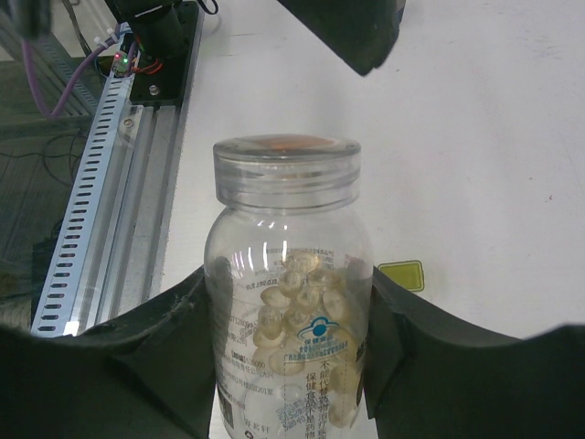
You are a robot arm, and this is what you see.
greater camera distance (the point at [345, 350], the point at [375, 124]) = the point at [375, 124]
the point at [207, 403] depth (from camera) = 112 mm
the point at [1, 277] depth (from camera) = 783 mm
